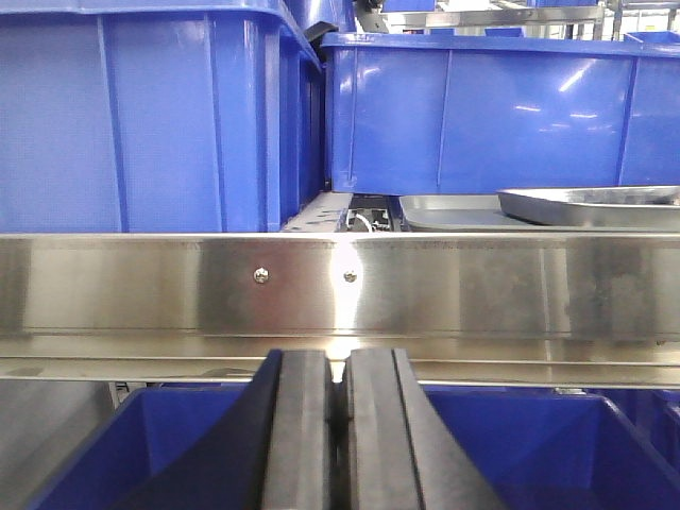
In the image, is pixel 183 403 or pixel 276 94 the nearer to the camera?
pixel 276 94

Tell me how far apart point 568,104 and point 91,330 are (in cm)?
52.0

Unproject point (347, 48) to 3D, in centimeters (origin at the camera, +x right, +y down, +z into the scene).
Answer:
(2.1, -19.2, 55.2)

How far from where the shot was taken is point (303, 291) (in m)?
0.333

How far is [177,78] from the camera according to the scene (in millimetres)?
343

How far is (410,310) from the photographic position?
0.327 metres

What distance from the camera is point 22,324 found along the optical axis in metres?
0.339

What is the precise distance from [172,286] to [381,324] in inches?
5.30

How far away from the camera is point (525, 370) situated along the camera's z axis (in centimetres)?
32.9

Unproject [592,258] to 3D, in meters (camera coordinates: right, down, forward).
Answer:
(0.159, 0.016, 0.318)

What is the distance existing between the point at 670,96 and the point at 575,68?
4.26 inches

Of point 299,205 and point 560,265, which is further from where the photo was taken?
point 299,205

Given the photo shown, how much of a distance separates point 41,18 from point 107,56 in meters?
0.043

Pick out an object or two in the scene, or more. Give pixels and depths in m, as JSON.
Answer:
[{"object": "silver trays", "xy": [575, 208], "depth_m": 0.344}]

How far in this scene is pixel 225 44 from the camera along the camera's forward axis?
0.334 metres

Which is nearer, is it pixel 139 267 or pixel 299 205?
pixel 139 267

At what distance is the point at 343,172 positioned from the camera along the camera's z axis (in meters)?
0.597

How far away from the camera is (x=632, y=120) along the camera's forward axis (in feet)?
1.912
